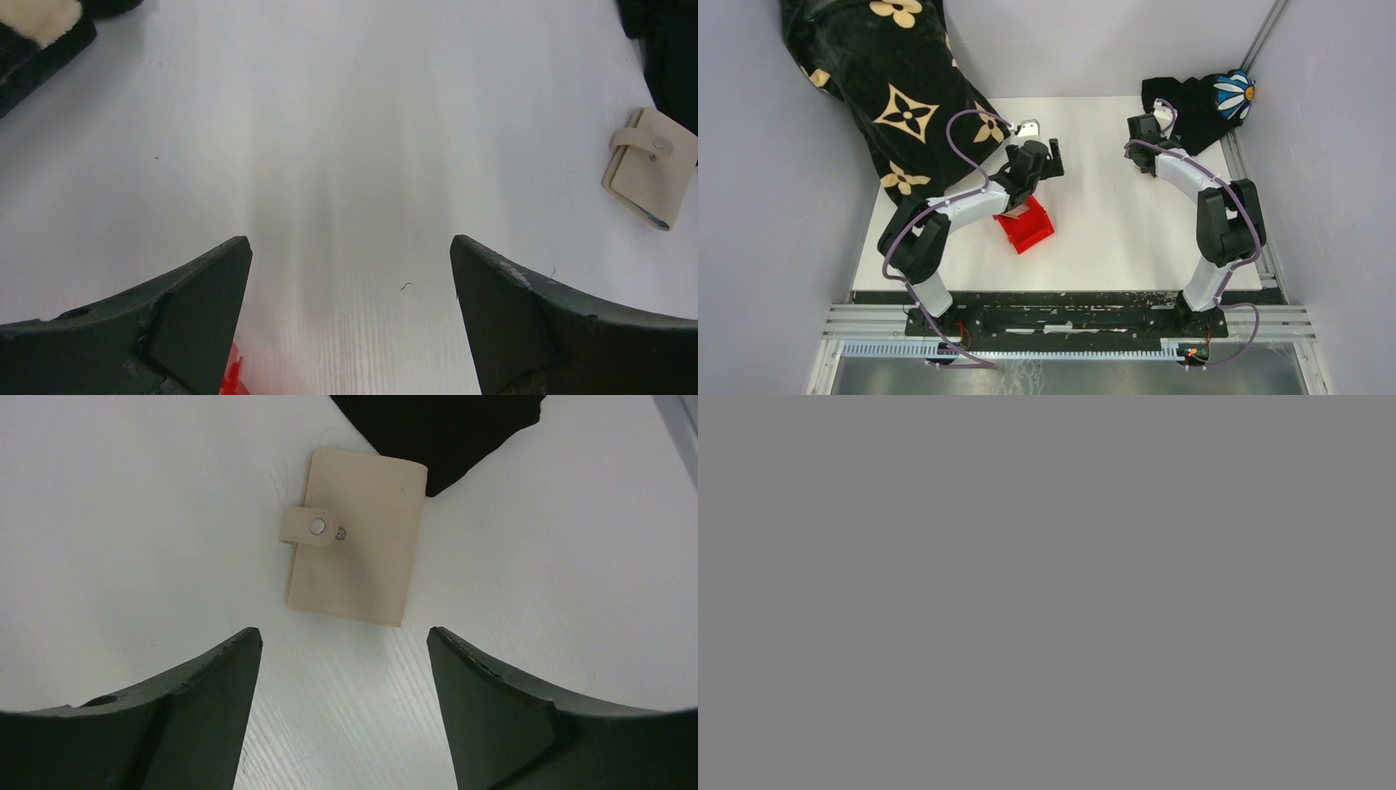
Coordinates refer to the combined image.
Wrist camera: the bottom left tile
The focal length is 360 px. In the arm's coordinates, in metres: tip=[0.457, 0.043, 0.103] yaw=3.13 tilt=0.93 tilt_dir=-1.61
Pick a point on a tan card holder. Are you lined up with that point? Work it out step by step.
Tan card holder: pixel (356, 537)
Spot straight below the gripper: (340, 625)
Error right in the picture ≈ 0.010 m
Error up in the picture ≈ 0.055 m
Picture right, in the arm's axes = (cos(yaw), sin(yaw)) = (cos(3.13), sin(3.13)) = (-1.000, 0.012)
Picture up, in the arm's axes = (-sin(yaw), cos(yaw)) = (-0.012, -1.000)
Move = error right · picture right + error up · picture up = 0.010 · (-1.000, 0.012) + 0.055 · (-0.012, -1.000) = (-0.011, -0.055) m
Goal = tip + move = (0.457, 0.043) + (-0.011, -0.055) = (0.446, -0.012) m
Distance to move = √((-0.011)² + (-0.055)²) = 0.056 m
Lined up (within 0.02 m)? 0.056 ≥ 0.02, so no
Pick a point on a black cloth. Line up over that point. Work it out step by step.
Black cloth: pixel (436, 427)
Spot straight below the gripper: (340, 625)
Error right in the picture ≈ 0.063 m
Error up in the picture ≈ 0.130 m
Picture right, in the arm's axes = (cos(yaw), sin(yaw)) = (cos(3.13), sin(3.13)) = (-1.000, 0.012)
Picture up, in the arm's axes = (-sin(yaw), cos(yaw)) = (-0.012, -1.000)
Move = error right · picture right + error up · picture up = 0.063 · (-1.000, 0.012) + 0.130 · (-0.012, -1.000) = (-0.065, -0.129) m
Goal = tip + move = (0.457, 0.043) + (-0.065, -0.129) = (0.392, -0.086) m
Distance to move = √((-0.065)² + (-0.129)²) = 0.144 m
Lined up before the move (within 0.02 m)? 0.144 ≥ 0.02, so no
